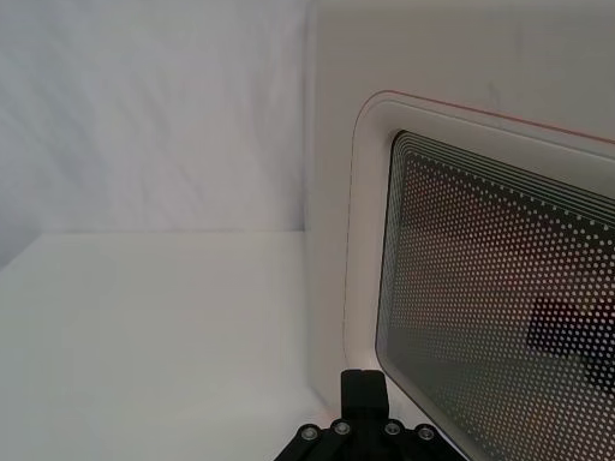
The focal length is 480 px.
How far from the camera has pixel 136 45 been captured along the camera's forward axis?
0.48m

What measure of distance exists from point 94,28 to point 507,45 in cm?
45.3

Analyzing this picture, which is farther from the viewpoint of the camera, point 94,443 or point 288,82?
point 288,82

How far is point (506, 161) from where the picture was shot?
15.2cm

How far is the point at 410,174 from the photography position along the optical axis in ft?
0.66

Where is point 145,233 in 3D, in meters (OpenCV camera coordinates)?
(-0.187, 0.003, 0.564)

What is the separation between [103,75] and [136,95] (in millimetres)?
36

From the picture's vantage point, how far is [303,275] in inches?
18.83

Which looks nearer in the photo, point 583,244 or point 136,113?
point 583,244

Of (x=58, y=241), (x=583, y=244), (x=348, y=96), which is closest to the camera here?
(x=583, y=244)

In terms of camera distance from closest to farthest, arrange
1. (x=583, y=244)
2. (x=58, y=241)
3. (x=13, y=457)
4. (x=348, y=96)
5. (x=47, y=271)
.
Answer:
(x=583, y=244)
(x=348, y=96)
(x=13, y=457)
(x=47, y=271)
(x=58, y=241)

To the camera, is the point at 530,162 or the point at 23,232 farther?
the point at 23,232

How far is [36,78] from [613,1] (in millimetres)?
525

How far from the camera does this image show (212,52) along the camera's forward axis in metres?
0.49

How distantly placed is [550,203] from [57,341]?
0.37 metres

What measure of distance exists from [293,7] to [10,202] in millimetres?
378

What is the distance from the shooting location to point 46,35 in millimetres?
474

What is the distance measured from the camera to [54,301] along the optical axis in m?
0.43

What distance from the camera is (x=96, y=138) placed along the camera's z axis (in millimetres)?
521

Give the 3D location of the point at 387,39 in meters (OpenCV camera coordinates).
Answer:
(0.032, -0.076, 0.185)

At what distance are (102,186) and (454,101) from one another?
0.47 meters

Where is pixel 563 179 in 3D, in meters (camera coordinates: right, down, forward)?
(0.076, -0.015, 0.137)

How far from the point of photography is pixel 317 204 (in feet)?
0.83
